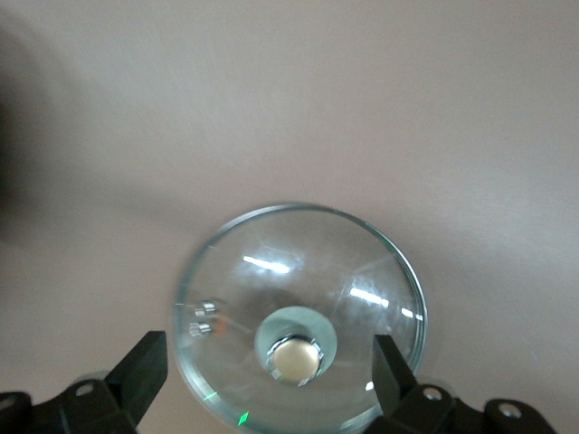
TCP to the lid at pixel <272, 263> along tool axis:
168 millimeters
